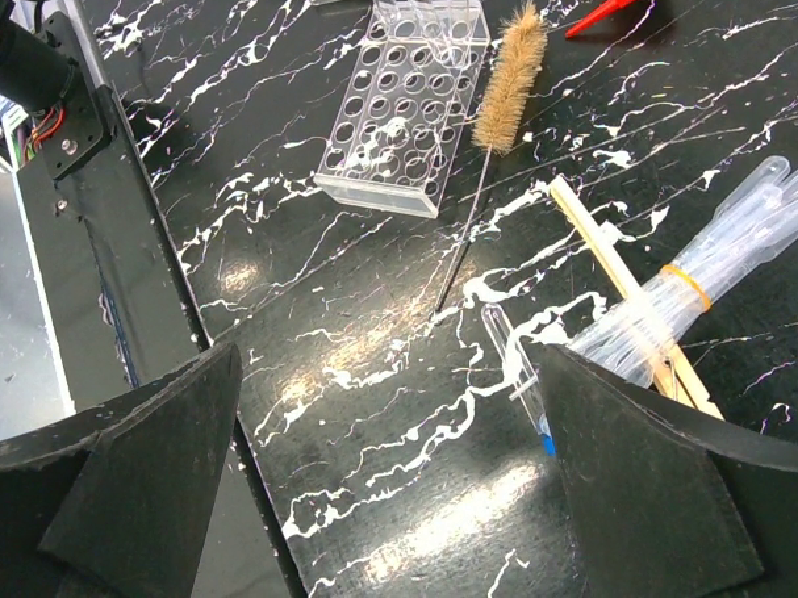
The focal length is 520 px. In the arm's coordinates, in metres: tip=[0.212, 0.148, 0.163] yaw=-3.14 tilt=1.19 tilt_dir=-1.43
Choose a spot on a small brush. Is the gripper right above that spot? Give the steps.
Small brush: at (525, 33)
Going straight down, the gripper lands at: (483, 398)
Error right in the picture ≈ 0.043 m
Error up in the picture ≈ 0.217 m
Picture right, in the arm's axes = (cos(yaw), sin(yaw)) = (cos(-3.14), sin(-3.14)) = (-1.000, -0.002)
Picture up, in the arm's axes = (-sin(yaw), cos(yaw)) = (0.002, -1.000)
Move = error right × picture right + error up × picture up = 0.043 × (-1.000, -0.002) + 0.217 × (0.002, -1.000) = (-0.043, -0.217) m
New position = tip + move = (0.212, 0.148) + (-0.043, -0.217) = (0.169, -0.069) m
Length of the move = √((-0.043)² + (-0.217)²) = 0.221 m
Lined up (within 0.02 m)? 0.221 ≥ 0.02, so no
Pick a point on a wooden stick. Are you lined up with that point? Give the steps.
Wooden stick: at (630, 285)
Going straight down, the gripper lands at: (483, 398)
Error right in the picture ≈ 0.082 m
Error up in the picture ≈ 0.053 m
Picture right, in the arm's axes = (cos(yaw), sin(yaw)) = (cos(-3.14), sin(-3.14)) = (-1.000, -0.002)
Picture up, in the arm's axes = (-sin(yaw), cos(yaw)) = (0.002, -1.000)
Move = error right × picture right + error up × picture up = 0.082 × (-1.000, -0.002) + 0.053 × (0.002, -1.000) = (-0.082, -0.053) m
New position = tip + move = (0.212, 0.148) + (-0.082, -0.053) = (0.130, 0.095) m
Length of the move = √((-0.082)² + (-0.053)²) = 0.098 m
Lined up (within 0.02 m)? 0.098 ≥ 0.02, so no
